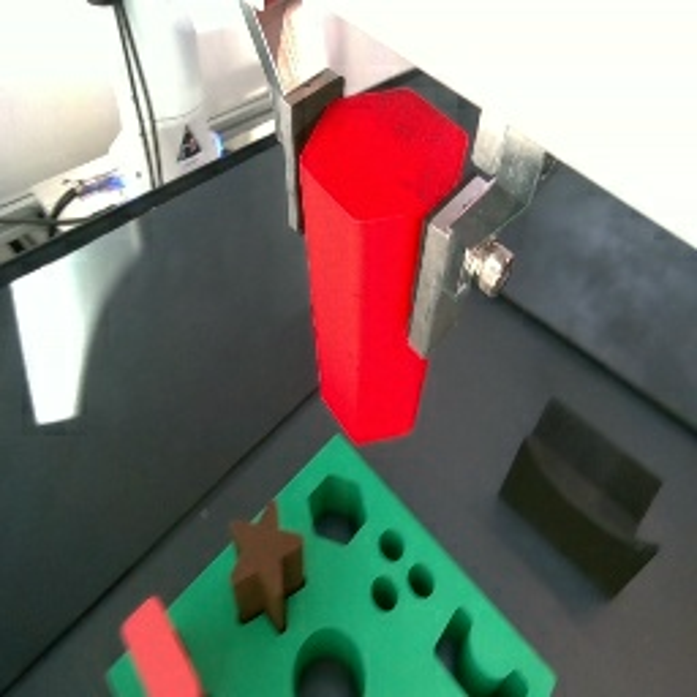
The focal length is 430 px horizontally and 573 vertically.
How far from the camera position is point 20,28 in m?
0.67

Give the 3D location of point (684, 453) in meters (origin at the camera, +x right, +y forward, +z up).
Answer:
(0.400, 0.491, -0.089)

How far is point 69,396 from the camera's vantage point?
1.169ft

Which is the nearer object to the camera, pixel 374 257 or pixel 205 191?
pixel 374 257

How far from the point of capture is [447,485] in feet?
1.48

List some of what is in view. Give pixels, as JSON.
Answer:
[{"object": "fixture", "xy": [581, 491]}]

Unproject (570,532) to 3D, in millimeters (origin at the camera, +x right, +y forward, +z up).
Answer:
(216, 396, -127)

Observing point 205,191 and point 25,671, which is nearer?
point 25,671

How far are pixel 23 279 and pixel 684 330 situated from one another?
698mm

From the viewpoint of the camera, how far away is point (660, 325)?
1.723 feet

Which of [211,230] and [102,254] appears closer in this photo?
[102,254]

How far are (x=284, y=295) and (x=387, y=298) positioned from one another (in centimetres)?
36.3

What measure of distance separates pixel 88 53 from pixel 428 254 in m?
0.87

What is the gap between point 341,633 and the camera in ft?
1.05

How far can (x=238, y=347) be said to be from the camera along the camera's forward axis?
448 millimetres

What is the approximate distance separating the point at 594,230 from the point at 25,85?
0.89 meters

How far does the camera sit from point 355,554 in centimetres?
35.3

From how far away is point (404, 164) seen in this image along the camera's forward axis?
123 mm
